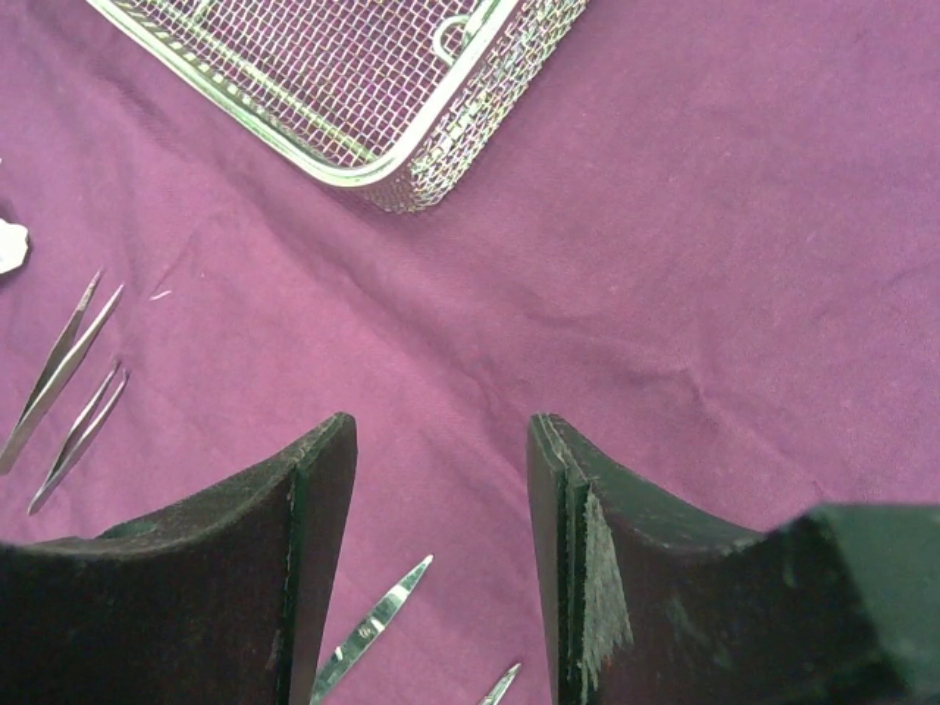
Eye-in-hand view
If we only count the gripper's forward direction, how far is the tweezers at pixel (69, 351) from the fingertips? Answer: 11.8 cm.
Could you work out how far sideways the hand must move to line up with the tweezers at pixel (69, 351)? Answer: Left: 20.4 cm.
